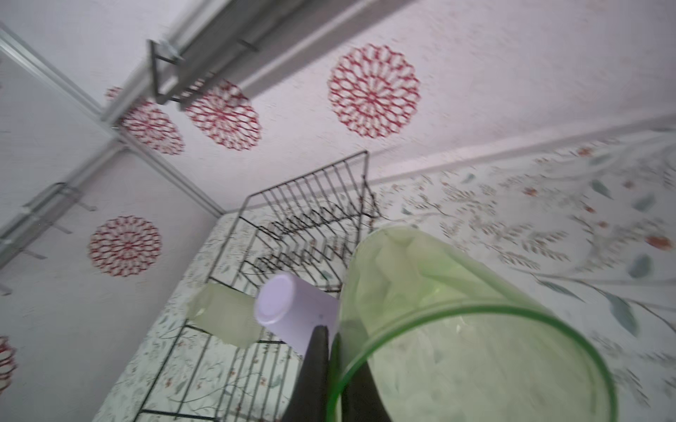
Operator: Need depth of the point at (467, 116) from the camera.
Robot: 0.426 metres or so.
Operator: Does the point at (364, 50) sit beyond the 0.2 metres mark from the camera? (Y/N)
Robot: Y
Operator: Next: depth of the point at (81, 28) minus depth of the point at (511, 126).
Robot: The gap is 0.087 metres.
